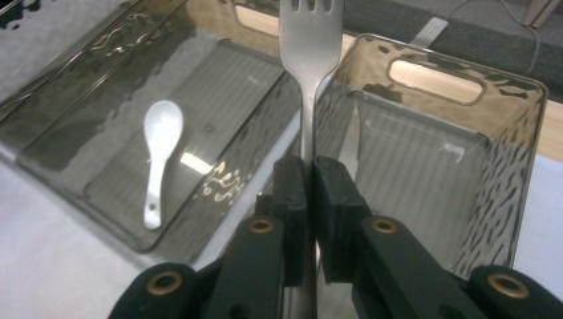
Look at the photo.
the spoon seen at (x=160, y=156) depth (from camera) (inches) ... 11.6
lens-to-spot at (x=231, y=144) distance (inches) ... 8.7
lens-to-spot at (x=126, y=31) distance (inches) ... 12.3
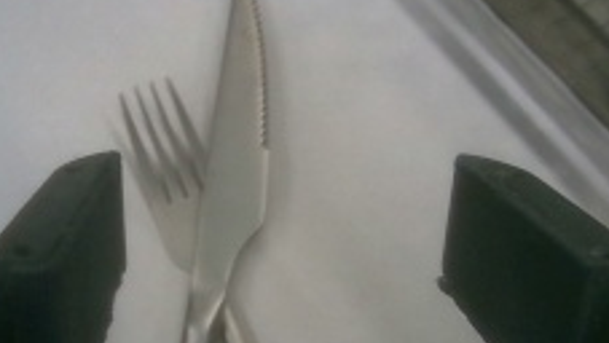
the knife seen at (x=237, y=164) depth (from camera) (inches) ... 7.4
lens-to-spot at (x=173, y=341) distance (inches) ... 7.1
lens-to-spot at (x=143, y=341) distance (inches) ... 7.1
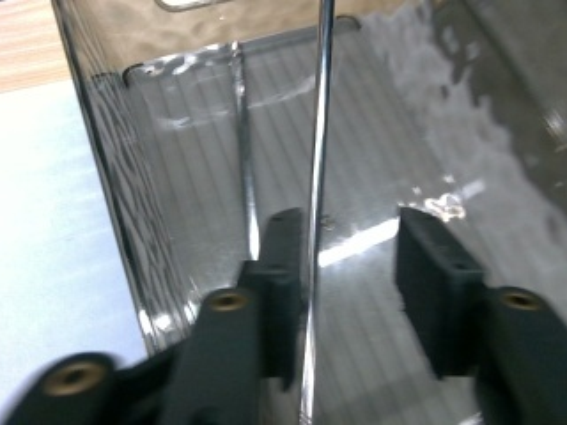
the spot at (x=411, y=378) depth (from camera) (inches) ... 6.6
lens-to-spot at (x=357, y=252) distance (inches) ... 7.4
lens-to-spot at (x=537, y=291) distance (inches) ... 7.2
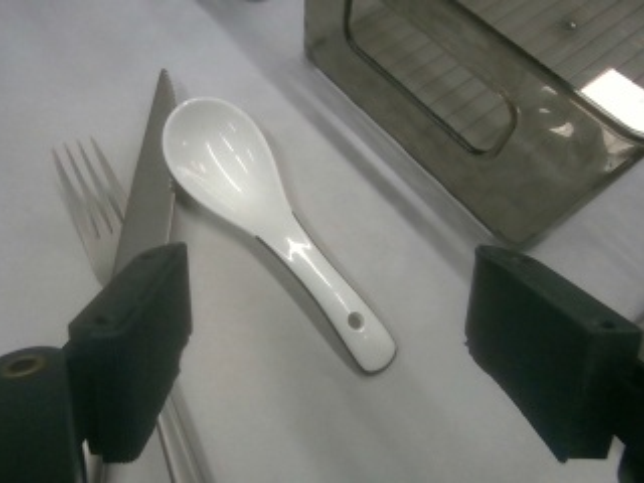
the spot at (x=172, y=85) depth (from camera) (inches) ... 8.6
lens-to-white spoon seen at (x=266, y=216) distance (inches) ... 7.2
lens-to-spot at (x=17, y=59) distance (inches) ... 8.6
